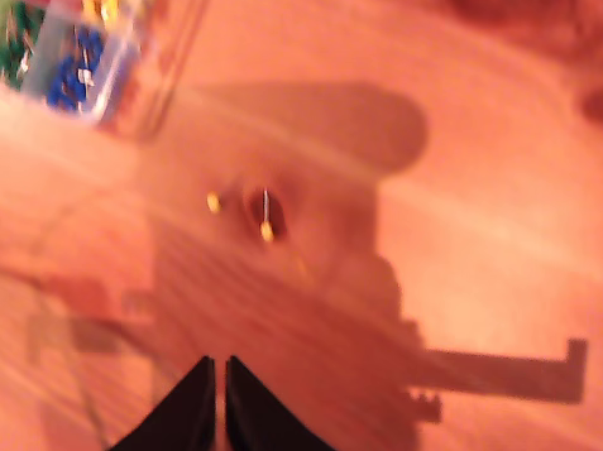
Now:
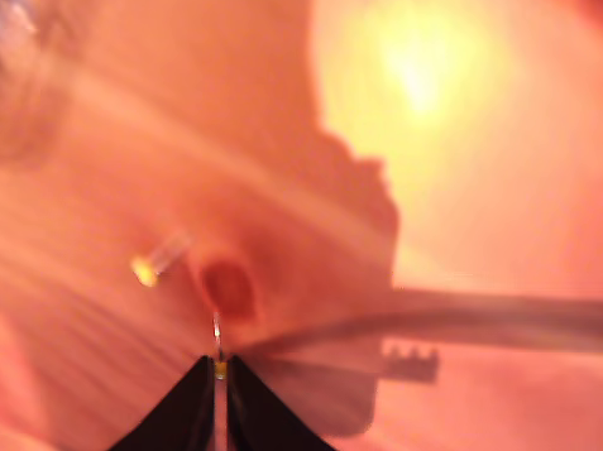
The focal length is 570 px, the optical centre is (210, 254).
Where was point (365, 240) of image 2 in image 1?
[351, 170]
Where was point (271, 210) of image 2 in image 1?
[290, 155]
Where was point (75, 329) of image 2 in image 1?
[167, 251]
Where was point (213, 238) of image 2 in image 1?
[255, 177]
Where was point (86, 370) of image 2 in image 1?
[172, 284]
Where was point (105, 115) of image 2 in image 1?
[194, 107]
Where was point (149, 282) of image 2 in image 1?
[216, 210]
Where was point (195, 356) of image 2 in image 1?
[244, 265]
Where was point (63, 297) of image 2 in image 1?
[161, 228]
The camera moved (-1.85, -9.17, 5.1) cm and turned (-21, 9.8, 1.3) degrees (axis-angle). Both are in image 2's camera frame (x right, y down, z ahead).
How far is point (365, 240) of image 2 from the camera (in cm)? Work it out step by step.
Same point in image 1: (351, 170)
Lens distortion: small
With the camera's turn undone = (351, 170) rotated by (21, -9.8, -1.3) degrees = (257, -64)
Shift in y = -64 - 240 = -304 px
Pixels from centre = -64 - 254 = -318 px
Depth = (focal length · move down - pixels from centre · move ahead) / shift = (570 · (-9.17) - (-318) · 5.1) / (-304) = (-5226.9 - (-1621.8)) / (-304) = -3605.1 / (-304) = 11.9 cm
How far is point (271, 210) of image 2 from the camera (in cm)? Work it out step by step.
Same point in image 1: (290, 155)
Lens distortion: small
With the camera's turn undone = (290, 155) rotated by (21, -9.8, -1.3) degrees = (190, -86)
Shift in y = -86 - 210 = -296 px
Pixels from centre = -86 - 254 = -340 px
Depth = (focal length · move down - pixels from centre · move ahead) / shift = (570 · (-9.17) - (-340) · 5.1) / (-296) = (-5226.9 - (-1734)) / (-296) = -3492.9 / (-296) = 11.8 cm
